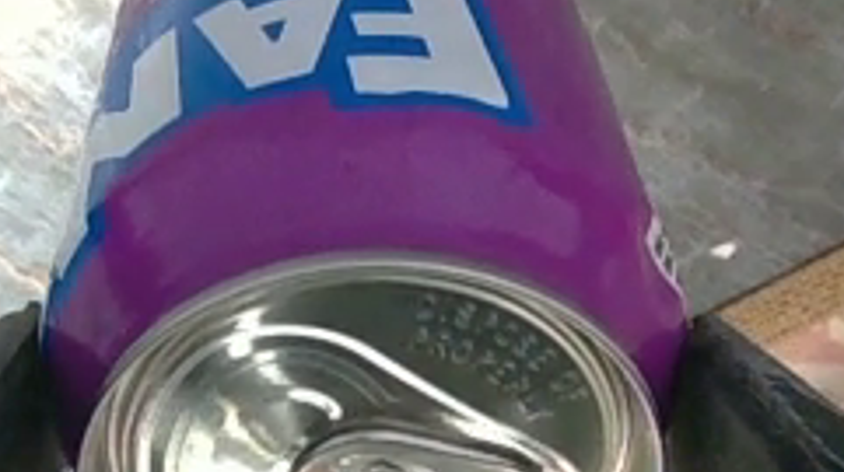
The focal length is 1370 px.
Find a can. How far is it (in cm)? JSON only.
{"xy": [365, 323], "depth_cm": 11.8}
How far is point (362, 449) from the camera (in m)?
0.12
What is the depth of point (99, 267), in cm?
12.4
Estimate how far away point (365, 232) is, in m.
0.12
